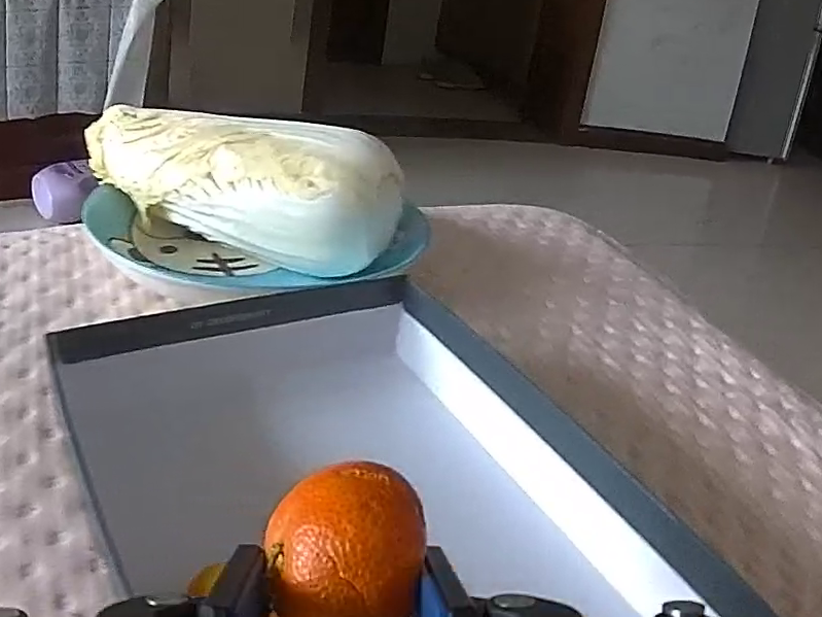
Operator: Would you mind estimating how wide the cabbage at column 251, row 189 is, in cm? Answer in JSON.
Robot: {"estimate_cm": 7.5}
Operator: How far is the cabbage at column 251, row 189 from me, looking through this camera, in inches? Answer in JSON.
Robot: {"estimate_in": 15.9}
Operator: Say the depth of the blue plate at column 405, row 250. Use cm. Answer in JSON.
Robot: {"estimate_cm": 43.3}
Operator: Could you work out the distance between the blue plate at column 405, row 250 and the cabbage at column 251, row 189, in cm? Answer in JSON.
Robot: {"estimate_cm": 9.5}
